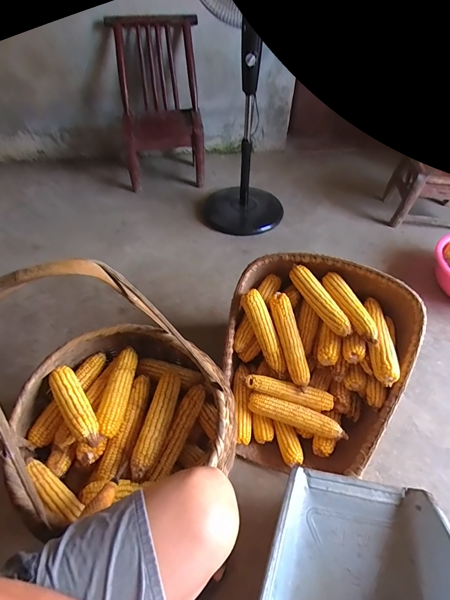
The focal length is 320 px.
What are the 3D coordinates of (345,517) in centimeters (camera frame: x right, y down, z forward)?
(24.6, 44.4, 65.6)

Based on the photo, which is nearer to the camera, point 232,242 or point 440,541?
point 440,541

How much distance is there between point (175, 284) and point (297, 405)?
626 mm

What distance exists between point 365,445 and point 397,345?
0.243m

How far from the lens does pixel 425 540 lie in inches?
24.24

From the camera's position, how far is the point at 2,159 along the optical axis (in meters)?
1.287

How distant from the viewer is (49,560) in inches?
12.18

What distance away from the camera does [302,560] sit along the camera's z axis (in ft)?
2.055

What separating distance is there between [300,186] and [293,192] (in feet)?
0.219

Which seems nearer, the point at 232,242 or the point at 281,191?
the point at 232,242

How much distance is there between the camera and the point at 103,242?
1.199 m

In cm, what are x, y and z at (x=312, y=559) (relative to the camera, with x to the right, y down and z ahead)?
(17.2, 50.9, 62.9)

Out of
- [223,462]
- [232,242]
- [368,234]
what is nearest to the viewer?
[223,462]

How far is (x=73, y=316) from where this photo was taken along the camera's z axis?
1.020m

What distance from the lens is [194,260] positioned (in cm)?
126.5

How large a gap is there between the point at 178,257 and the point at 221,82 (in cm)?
85.2

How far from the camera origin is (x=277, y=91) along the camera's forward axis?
5.128 feet

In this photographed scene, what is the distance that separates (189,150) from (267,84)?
18.92 inches

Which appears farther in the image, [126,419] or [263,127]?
[263,127]

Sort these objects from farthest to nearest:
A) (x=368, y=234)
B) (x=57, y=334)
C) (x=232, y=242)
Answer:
1. (x=368, y=234)
2. (x=232, y=242)
3. (x=57, y=334)

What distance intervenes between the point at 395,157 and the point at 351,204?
1.197 feet

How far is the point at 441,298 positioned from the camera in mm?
1179

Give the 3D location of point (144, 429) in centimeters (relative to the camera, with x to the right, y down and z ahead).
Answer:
(-15.7, 25.2, 62.5)
